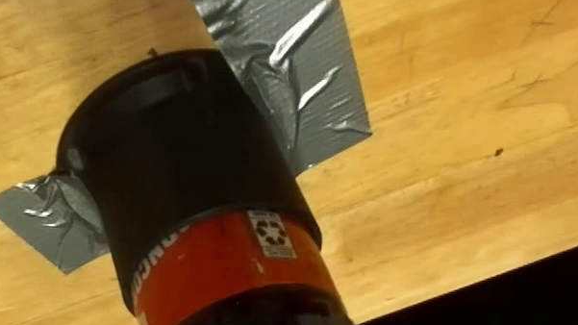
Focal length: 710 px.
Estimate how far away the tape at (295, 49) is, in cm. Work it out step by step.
Real size: about 4.7 cm
Edges: (238, 79), (345, 23)
Apparent size = sqrt((345 - 238)^2 + (79 - 23)^2) = 121 px
Distance = focal length * real size / apparent size = 710 * 4.7 / 121 = 27.6 cm
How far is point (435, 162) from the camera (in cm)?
37.3
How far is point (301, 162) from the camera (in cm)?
34.1
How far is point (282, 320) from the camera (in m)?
0.221
